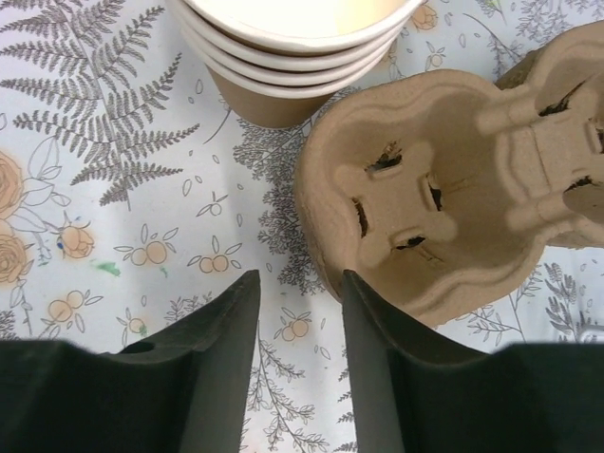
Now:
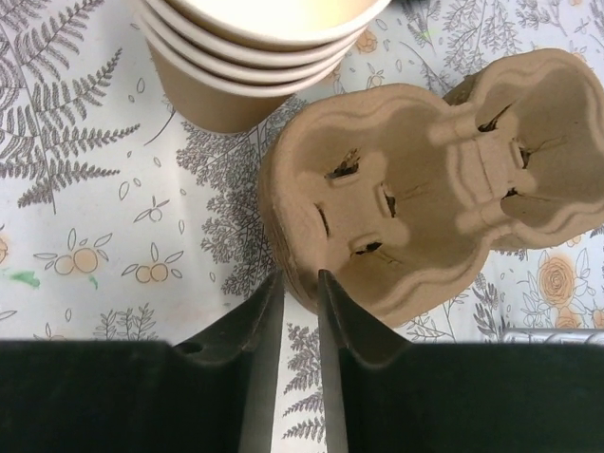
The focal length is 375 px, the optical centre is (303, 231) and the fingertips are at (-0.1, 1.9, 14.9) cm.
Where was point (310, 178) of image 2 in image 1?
[349, 171]
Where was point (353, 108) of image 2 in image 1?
[388, 100]
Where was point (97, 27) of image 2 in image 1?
[159, 34]
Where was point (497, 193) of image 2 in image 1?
[556, 186]
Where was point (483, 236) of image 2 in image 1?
[537, 234]
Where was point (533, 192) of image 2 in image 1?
out of view
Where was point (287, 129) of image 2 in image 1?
[317, 127]
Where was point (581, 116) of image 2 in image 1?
out of view
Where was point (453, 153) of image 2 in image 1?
[503, 143]
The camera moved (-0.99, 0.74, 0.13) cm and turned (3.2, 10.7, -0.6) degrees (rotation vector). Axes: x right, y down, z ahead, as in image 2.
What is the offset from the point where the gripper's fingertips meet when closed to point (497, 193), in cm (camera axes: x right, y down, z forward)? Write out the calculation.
Match in image 1: (556, 186)
Lens distortion: too large to triangulate
Depth by eye ≈ 18.7 cm
Right of the camera = (x − centre x) × depth ÷ focal length = (497 − 303) × 18.7 ÷ 375 = 9.7 cm
Down from the camera = (y − centre y) × depth ÷ focal length = (193 − 231) × 18.7 ÷ 375 = -1.9 cm
From the fingertips = (right, down, depth) − fingertips = (9.7, -1.9, 18.7) − (-0.1, 1.9, 14.9) = (9.8, -3.8, 3.8) cm
Between the fingers? no
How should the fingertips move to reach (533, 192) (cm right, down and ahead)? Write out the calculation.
Match in image 1: out of view, so can't triangulate
Depth by eye ≈ 22.8 cm
Right of the camera ≈ 14.2 cm
Down from the camera ≈ -2.4 cm
From the fingertips = (right, down, depth) − fingertips = (14.2, -2.4, 22.8) − (-0.1, 1.9, 14.9) = (14.3, -4.3, 7.9) cm
Between the fingers? no
